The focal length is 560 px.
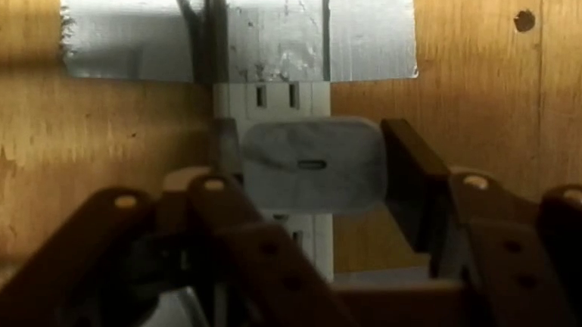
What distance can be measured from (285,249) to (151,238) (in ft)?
0.105

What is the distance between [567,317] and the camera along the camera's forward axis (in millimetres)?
84

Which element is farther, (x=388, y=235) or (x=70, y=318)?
(x=388, y=235)

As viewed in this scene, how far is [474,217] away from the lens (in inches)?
4.51

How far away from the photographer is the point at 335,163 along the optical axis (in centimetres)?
16.2

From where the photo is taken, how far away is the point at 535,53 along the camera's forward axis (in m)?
0.267

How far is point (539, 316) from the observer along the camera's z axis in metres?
0.083

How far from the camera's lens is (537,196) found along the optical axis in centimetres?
27.5

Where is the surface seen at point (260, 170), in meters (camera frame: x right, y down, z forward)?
(-0.009, 0.002, 0.162)

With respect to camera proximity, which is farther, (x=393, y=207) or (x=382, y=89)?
(x=382, y=89)

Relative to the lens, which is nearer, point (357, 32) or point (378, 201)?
point (378, 201)

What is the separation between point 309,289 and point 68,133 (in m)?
0.165

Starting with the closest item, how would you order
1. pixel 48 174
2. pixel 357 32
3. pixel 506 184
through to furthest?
pixel 48 174
pixel 357 32
pixel 506 184

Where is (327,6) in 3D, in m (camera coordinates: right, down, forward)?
(0.014, -0.060, 0.213)

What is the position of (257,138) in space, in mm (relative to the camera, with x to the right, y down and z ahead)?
(-10, -7, 162)

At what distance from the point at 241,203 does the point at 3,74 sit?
0.147m

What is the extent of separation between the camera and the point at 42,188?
218mm

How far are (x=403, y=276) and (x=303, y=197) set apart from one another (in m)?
0.117

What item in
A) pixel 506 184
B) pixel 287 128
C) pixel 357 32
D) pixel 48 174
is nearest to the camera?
pixel 287 128

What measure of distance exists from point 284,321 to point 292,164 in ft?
0.285

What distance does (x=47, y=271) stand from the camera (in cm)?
9.3

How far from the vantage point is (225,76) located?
0.674 ft

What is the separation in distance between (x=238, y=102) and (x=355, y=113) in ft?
0.208
